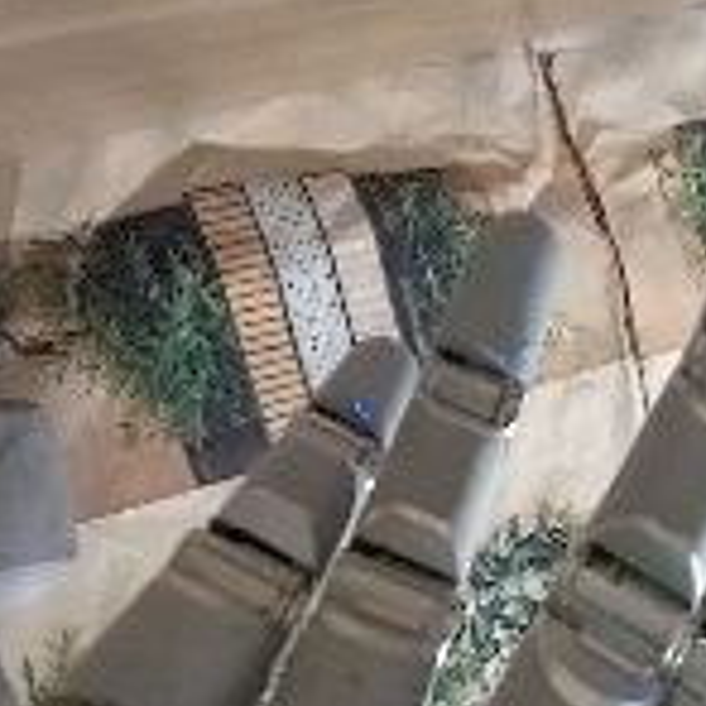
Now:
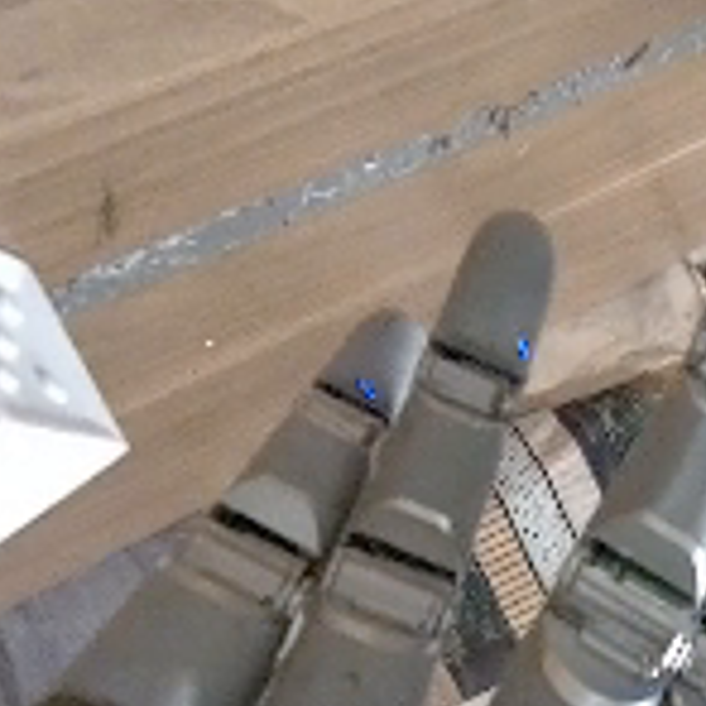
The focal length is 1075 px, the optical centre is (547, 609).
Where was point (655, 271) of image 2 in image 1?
[490, 49]
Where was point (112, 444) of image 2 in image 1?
out of view
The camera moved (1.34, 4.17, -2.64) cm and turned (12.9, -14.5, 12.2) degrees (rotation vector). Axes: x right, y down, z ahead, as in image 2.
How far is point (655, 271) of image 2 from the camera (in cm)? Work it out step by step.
Match in image 1: (490, 49)
Lens distortion: small, but non-square pixels can throw off triangulation
Estimated depth ≈ 65.4 cm
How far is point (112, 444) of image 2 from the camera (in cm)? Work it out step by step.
Match in image 1: out of view, so can't triangulate
Estimated depth ≈ 26.1 cm
